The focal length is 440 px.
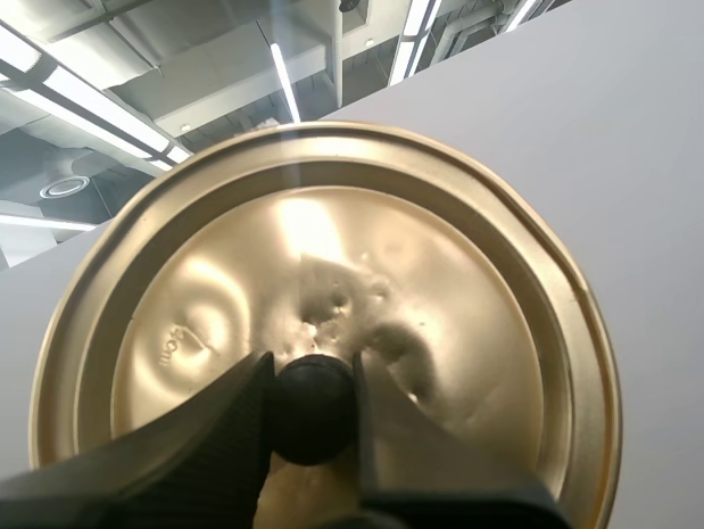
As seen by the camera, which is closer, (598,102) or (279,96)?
(598,102)

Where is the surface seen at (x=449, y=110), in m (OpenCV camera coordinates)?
(0.066, -0.104, 0.296)

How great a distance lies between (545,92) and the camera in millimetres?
291

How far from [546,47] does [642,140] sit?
0.089 m

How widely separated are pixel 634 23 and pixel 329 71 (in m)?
2.482

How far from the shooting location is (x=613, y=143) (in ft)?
0.919

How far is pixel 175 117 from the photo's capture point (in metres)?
2.380

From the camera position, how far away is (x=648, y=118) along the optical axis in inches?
10.90

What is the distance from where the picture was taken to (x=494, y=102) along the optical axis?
11.49 inches

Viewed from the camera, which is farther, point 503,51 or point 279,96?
point 279,96

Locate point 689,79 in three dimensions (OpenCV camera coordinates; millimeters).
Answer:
(224, -123, 284)

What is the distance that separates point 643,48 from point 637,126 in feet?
0.195

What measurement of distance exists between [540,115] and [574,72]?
0.038 m

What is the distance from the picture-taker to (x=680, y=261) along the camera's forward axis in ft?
0.845

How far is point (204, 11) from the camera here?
1812 mm

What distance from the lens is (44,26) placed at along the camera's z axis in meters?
1.602

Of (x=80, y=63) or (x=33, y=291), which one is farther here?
(x=80, y=63)
